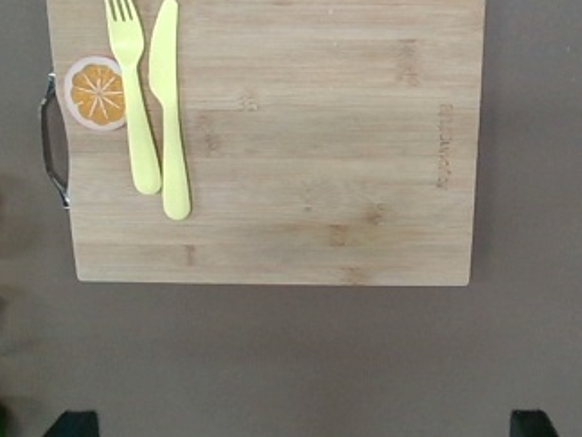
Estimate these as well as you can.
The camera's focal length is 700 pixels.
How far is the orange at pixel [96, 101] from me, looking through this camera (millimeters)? ~534 millimeters
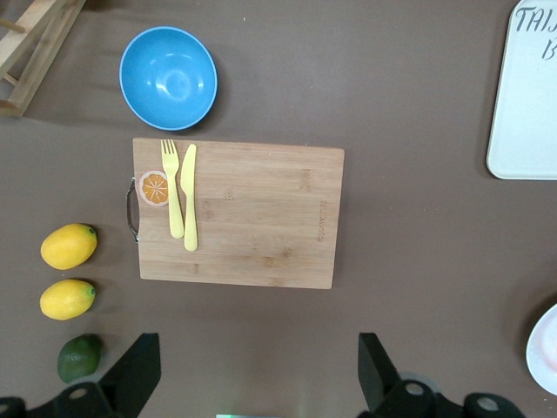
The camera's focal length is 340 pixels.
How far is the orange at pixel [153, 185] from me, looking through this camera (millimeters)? ~531 millimeters
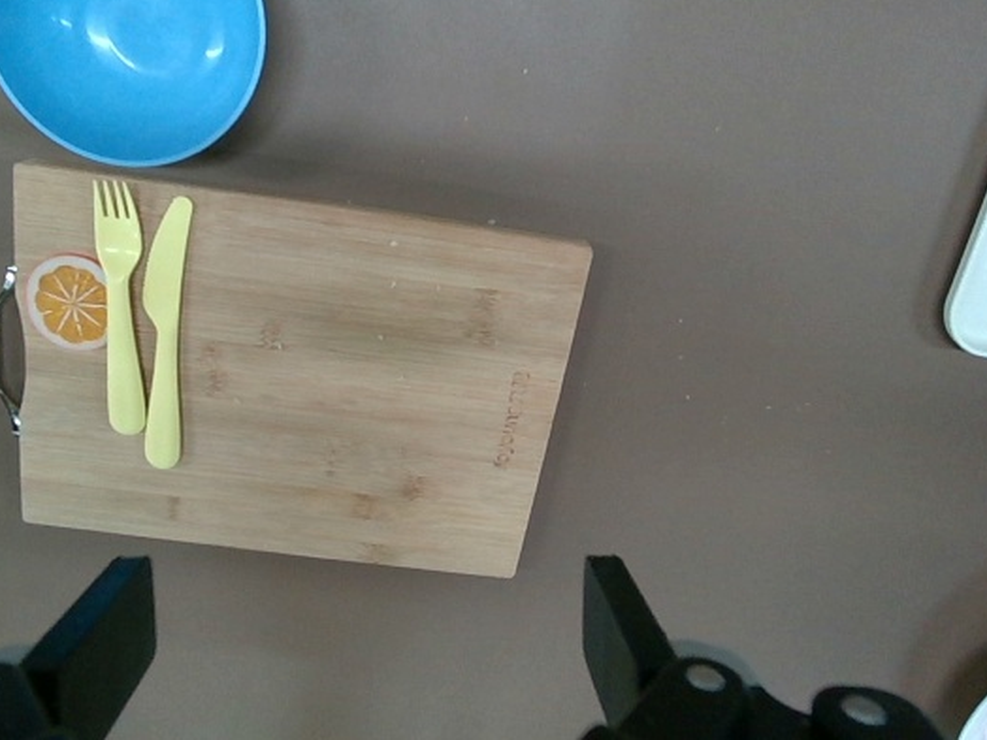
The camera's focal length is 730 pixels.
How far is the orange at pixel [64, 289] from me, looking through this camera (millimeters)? ~417 millimeters
